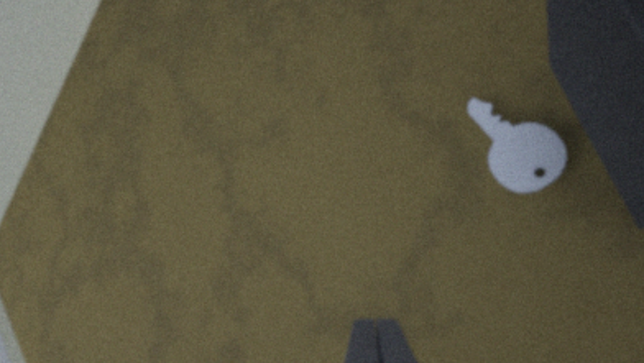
### Which is at a greater distance from the camera, the key at pixel x=519, y=150 or pixel x=138, y=329?
[A] pixel x=138, y=329
[B] the key at pixel x=519, y=150
A

### What's the spatial distance between the key at pixel x=519, y=150 and pixel x=40, y=117?
[A] 290.0 cm
[B] 417.7 cm
A

### Depth of pixel x=418, y=248 from the viewer?
[A] 52.0 cm
[B] 29.0 cm
[C] 16.1 cm
C

### I need to know: is pixel x=40, y=117 nearer the camera than pixel x=510, y=46 is?
[A] No
[B] Yes
A

### Which is closer to where the photo was taken from, pixel x=255, y=17 or pixel x=404, y=238?
[A] pixel x=255, y=17
[B] pixel x=404, y=238
B

### Is pixel x=487, y=230 in excess of 10 cm from the lens?
[A] No
[B] Yes
B

### What's the length of the vector from pixel x=404, y=238 to pixel x=510, y=46?
[A] 15.5 cm
[B] 5.1 cm
[C] 3.0 cm
[D] 8.9 cm
D

